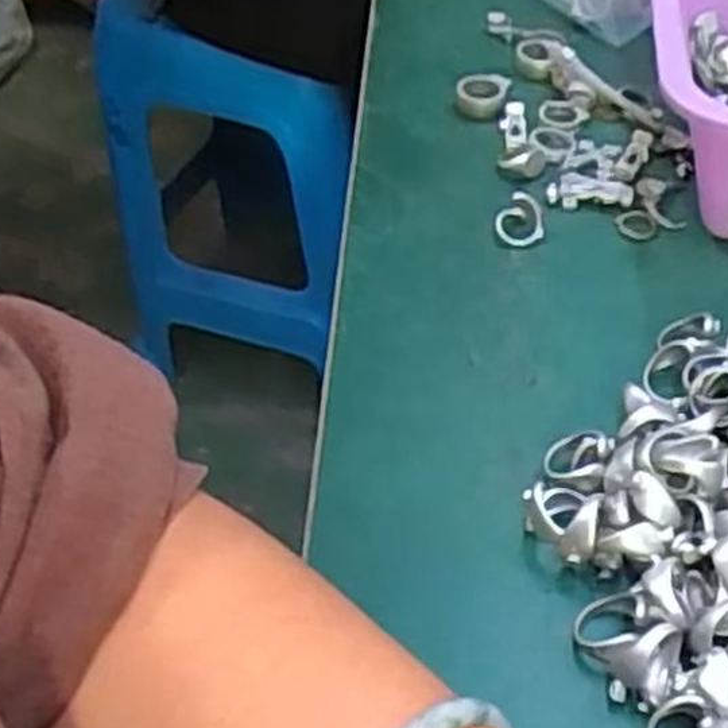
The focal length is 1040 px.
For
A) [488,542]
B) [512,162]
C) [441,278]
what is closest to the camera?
[488,542]

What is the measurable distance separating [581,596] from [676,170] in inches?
10.24

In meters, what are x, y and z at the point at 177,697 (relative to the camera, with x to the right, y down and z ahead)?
(-0.046, 0.085, 0.268)

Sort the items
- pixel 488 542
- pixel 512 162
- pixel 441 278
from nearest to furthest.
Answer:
pixel 488 542 → pixel 441 278 → pixel 512 162

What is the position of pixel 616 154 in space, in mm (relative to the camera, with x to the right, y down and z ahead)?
(128, -105, 528)

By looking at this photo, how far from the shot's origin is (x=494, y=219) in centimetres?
49.6

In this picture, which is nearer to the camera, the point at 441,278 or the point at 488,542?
the point at 488,542

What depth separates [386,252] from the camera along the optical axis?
489 millimetres

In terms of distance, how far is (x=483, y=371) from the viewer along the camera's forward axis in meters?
0.43

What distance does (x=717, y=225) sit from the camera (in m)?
0.47

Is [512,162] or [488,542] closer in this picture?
[488,542]

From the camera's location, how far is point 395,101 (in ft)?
1.86

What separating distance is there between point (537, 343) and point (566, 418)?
43 mm

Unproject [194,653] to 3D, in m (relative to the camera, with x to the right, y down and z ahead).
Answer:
(-0.042, 0.075, 0.272)

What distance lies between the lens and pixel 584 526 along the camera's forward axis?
1.142 feet

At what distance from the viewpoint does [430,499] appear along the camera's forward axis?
0.38m

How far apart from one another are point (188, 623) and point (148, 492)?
0.120 feet

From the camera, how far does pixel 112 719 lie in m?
0.27

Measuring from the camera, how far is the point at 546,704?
32.4 cm

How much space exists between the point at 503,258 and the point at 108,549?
0.26 m

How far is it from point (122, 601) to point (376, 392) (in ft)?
0.55

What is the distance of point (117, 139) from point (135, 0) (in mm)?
185
